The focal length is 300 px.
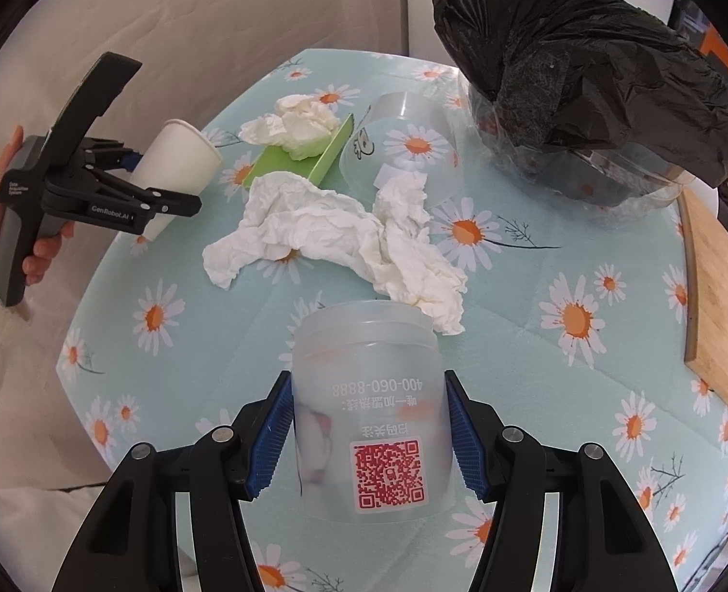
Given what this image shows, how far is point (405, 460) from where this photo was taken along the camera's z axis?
0.084m

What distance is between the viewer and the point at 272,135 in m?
0.197

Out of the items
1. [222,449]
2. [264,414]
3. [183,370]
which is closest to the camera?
[222,449]

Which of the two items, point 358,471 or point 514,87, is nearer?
point 358,471

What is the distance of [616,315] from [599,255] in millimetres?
51

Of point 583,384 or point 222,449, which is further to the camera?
point 583,384

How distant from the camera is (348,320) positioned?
0.106m

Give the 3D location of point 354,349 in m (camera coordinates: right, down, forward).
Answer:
(-0.003, 0.018, 0.101)

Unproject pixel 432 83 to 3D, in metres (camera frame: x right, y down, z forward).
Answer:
(0.080, -0.252, 0.279)

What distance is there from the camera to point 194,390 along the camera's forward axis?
0.183 metres

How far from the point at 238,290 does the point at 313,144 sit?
12.8 cm

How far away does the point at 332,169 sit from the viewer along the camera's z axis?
23.5 centimetres

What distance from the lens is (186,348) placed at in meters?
0.195

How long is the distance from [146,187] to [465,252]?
0.247m

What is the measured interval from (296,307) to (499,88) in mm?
199

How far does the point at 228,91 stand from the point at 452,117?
50.6 centimetres

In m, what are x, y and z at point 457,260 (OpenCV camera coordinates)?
(0.064, -0.025, 0.196)

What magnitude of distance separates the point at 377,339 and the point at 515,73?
16.5 cm

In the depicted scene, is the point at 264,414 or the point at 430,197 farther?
the point at 430,197

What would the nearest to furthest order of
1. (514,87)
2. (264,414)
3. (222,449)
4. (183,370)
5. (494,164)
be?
(222,449) < (264,414) < (514,87) < (183,370) < (494,164)

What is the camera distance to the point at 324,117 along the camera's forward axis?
218 millimetres

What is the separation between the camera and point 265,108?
291 mm

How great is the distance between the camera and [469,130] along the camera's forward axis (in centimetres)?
24.3
